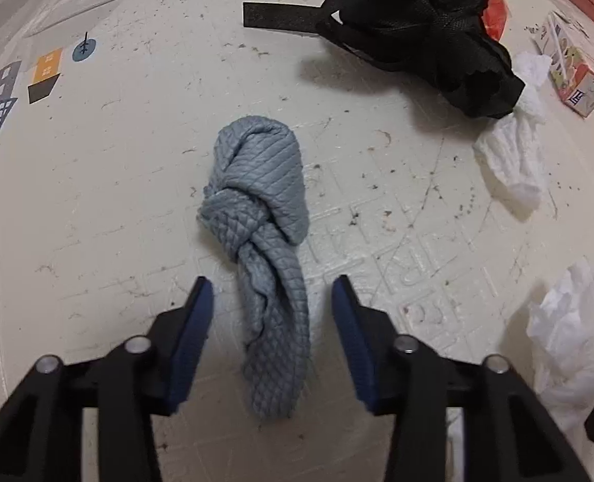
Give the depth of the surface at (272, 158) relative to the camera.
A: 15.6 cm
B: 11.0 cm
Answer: B
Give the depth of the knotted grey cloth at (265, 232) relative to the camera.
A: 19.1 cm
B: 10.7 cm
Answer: B
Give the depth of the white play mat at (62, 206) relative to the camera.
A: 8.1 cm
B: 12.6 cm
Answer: B
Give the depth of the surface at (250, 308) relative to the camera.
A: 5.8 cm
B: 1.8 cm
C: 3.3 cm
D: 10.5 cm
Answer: D
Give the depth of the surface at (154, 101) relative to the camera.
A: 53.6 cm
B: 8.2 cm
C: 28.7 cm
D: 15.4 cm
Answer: D
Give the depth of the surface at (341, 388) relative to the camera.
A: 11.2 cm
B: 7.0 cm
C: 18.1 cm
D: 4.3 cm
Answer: A
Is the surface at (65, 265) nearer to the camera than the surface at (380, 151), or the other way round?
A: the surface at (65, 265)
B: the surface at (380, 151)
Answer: A
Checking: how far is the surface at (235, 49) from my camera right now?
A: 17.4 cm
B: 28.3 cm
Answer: A
